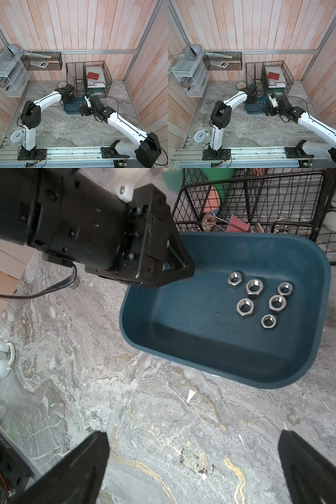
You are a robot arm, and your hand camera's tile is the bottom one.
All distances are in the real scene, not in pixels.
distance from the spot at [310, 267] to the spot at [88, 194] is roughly 23 cm
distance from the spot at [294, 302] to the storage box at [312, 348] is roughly 9 cm
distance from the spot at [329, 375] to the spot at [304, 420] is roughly 6 cm
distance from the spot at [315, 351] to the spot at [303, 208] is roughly 22 cm
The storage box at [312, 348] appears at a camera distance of 16 cm.
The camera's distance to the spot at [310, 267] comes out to 20 cm.
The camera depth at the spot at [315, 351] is 16 cm.
